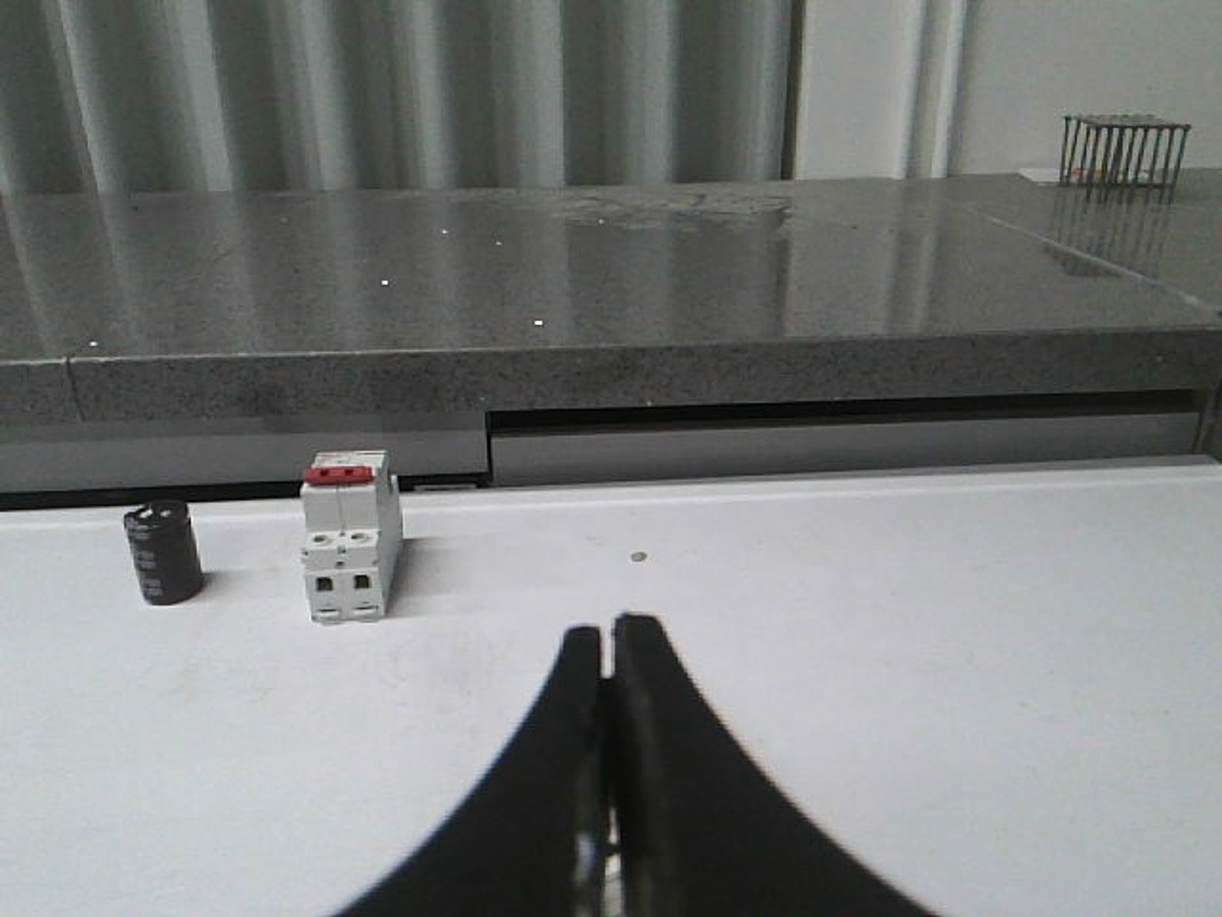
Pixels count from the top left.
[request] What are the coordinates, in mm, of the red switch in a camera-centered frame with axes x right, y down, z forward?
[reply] -123, 50, 452
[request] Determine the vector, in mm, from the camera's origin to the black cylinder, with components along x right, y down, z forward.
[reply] -219, 57, 470
